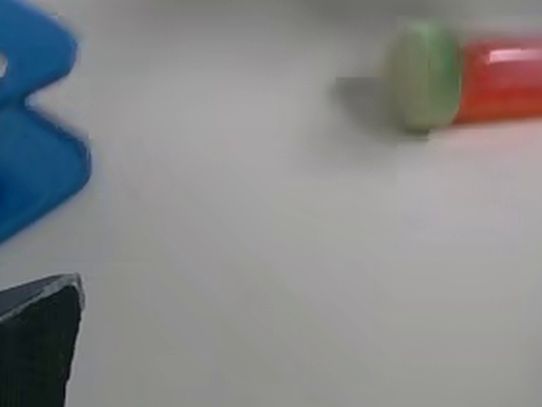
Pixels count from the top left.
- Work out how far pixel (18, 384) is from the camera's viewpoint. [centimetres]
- 7.8 centimetres.
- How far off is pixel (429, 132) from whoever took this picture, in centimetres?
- 24.9 centimetres.
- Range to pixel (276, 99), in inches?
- 9.9 inches.
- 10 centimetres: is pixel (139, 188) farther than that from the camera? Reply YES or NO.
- YES.
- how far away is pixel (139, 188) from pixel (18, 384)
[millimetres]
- 142 millimetres.
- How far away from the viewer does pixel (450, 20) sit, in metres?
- 0.300 metres.
